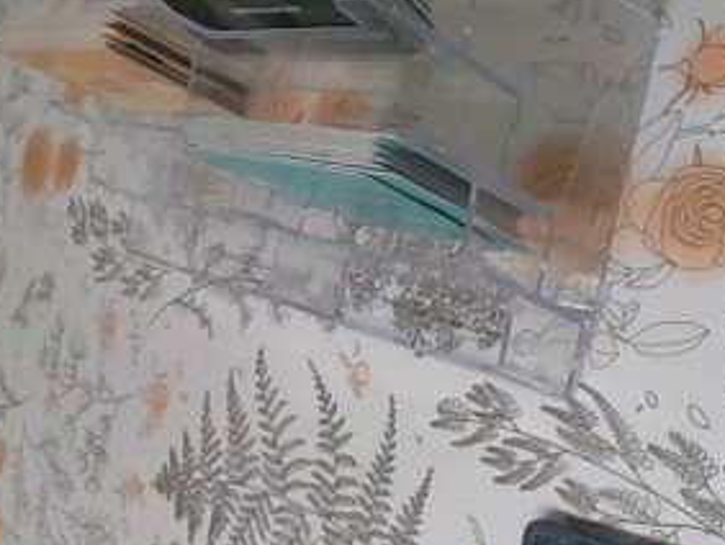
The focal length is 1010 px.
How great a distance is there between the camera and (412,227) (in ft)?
0.91

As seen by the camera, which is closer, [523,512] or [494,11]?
[523,512]

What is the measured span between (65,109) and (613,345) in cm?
35.8

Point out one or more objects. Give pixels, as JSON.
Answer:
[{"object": "clear plastic box", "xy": [577, 235]}]

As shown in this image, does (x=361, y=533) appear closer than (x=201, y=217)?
Yes

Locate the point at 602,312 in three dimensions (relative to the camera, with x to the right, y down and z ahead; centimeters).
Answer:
(6.2, 1.1, 26.6)

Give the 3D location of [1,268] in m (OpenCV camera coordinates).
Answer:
(-0.208, -0.002, 0.566)

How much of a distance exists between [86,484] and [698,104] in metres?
0.33

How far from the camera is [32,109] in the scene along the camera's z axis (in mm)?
559

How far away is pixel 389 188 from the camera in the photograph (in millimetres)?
232

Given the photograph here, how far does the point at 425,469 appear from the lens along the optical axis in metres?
0.30

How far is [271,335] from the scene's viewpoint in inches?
14.51

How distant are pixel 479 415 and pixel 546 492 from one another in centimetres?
3.1

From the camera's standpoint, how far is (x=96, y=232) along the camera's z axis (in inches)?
19.03

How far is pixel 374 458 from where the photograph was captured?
0.32 meters

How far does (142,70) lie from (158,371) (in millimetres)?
170

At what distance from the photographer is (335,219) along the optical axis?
1.146 feet
